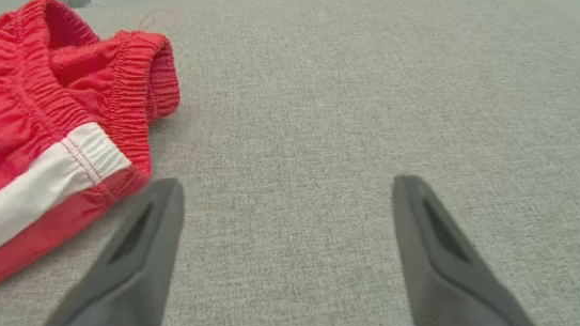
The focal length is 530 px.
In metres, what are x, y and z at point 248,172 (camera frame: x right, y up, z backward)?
(-0.021, -0.005, -0.258)

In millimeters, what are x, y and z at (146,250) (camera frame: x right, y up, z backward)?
(-24, -15, -88)

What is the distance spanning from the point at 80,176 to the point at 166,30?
7.73 inches

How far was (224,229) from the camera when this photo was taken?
0.758 ft

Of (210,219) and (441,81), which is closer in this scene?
(210,219)

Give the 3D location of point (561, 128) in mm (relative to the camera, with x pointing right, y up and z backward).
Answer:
(153, 19, -301)

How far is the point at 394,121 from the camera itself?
0.296 metres

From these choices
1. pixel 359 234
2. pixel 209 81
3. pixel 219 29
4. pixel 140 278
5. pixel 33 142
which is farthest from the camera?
pixel 219 29

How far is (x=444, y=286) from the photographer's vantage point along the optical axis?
0.276 feet

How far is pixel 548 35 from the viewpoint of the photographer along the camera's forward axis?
1.297ft

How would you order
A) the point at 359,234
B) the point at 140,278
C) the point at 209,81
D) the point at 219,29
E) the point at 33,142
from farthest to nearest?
the point at 219,29, the point at 209,81, the point at 359,234, the point at 33,142, the point at 140,278

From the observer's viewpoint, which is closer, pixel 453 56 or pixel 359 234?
pixel 359 234

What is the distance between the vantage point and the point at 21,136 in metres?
0.199

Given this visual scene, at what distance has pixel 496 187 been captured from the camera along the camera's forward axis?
10.22 inches

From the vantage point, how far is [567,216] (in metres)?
0.248

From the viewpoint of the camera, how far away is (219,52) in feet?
1.138

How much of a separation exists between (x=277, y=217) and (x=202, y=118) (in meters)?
0.083

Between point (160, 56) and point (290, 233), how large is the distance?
107mm

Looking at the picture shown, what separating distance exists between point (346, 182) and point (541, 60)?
7.64 inches

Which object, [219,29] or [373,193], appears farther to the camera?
[219,29]

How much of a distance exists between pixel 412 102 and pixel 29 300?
225mm

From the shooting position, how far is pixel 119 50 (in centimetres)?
24.0

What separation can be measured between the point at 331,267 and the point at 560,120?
6.95 inches
